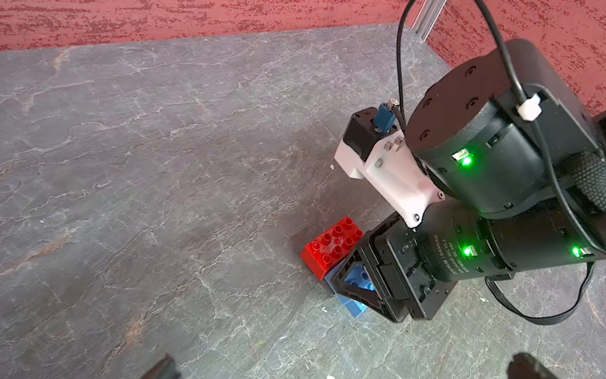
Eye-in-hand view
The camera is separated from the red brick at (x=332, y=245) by 337 millimetres.
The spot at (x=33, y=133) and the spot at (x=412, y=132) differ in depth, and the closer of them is the spot at (x=412, y=132).
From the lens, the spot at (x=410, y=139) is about 168 millimetres away.
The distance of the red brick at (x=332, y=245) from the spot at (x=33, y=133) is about 314 millimetres.
